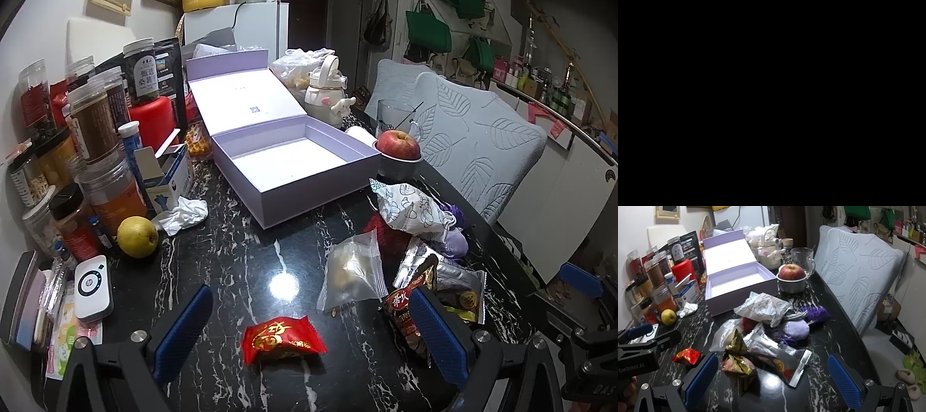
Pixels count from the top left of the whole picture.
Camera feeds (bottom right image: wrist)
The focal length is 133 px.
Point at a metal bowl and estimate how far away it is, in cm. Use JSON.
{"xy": [792, 287], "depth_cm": 38.0}
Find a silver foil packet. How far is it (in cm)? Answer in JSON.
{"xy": [787, 357], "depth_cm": 20.0}
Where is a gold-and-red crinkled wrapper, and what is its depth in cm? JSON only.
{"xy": [738, 362], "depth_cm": 18.4}
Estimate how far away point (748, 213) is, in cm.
93.2
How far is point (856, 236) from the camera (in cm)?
42.9
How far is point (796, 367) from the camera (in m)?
0.20
